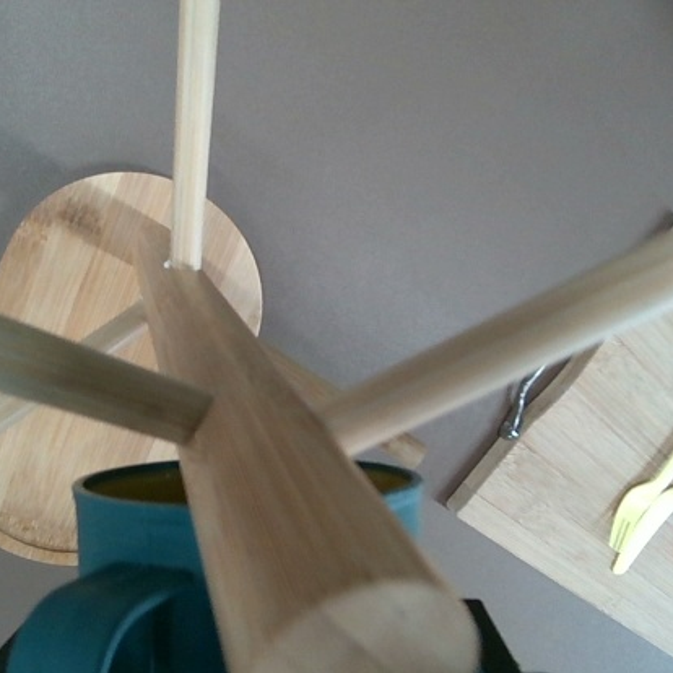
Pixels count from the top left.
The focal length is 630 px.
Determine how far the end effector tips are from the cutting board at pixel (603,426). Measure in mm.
339 mm.

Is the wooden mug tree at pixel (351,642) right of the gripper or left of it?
Right, no doubt.

